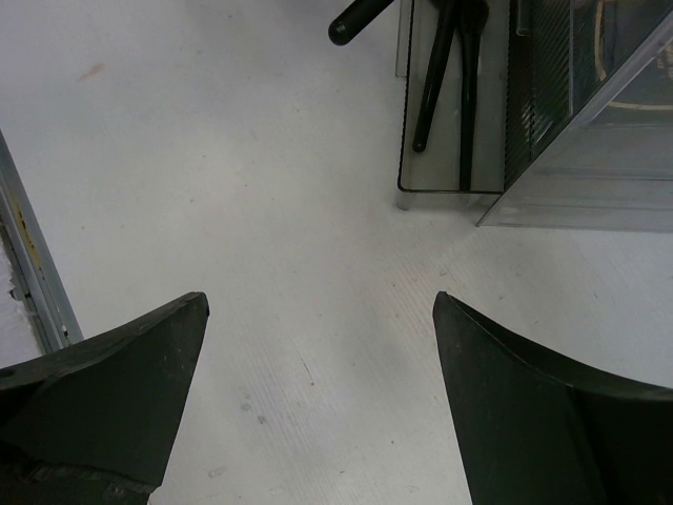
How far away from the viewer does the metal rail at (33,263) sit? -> About 36.9 cm.
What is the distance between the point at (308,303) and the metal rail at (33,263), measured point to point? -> About 25.8 cm.
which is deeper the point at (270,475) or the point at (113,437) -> The point at (270,475).
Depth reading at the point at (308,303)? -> About 32.8 cm.
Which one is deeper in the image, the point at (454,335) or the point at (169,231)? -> The point at (169,231).
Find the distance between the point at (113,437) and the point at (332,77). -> About 34.0 cm.
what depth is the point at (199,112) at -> About 37.0 cm.
